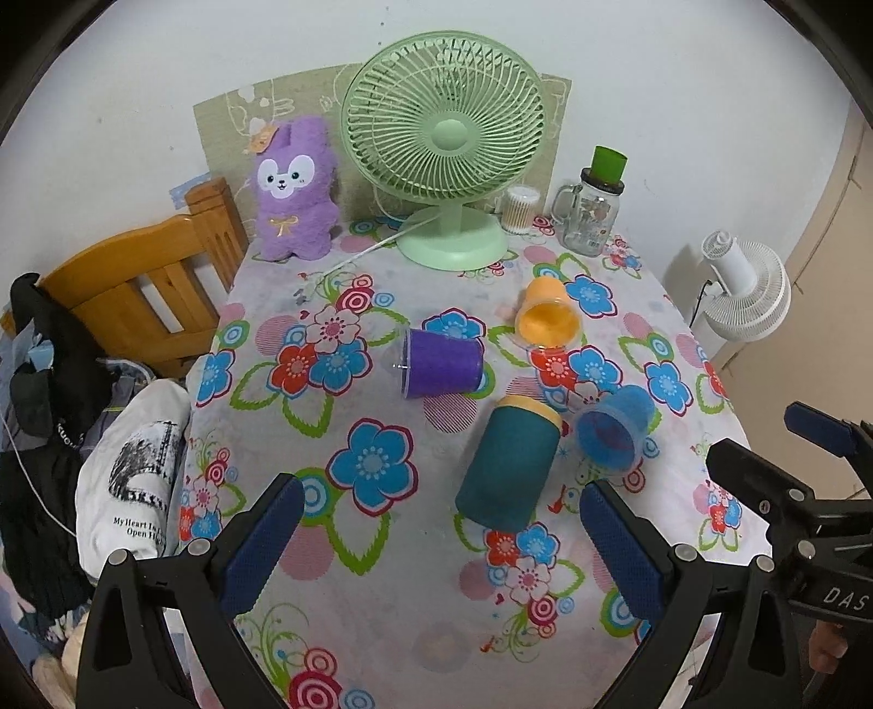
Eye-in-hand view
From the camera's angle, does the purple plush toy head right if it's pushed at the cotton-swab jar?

Yes

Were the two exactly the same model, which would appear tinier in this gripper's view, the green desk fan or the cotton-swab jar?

The cotton-swab jar

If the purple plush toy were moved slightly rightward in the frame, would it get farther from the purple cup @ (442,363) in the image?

No

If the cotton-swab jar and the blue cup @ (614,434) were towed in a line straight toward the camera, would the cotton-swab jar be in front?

No

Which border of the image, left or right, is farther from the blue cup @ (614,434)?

Left

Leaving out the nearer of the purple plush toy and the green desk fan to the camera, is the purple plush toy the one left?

Yes

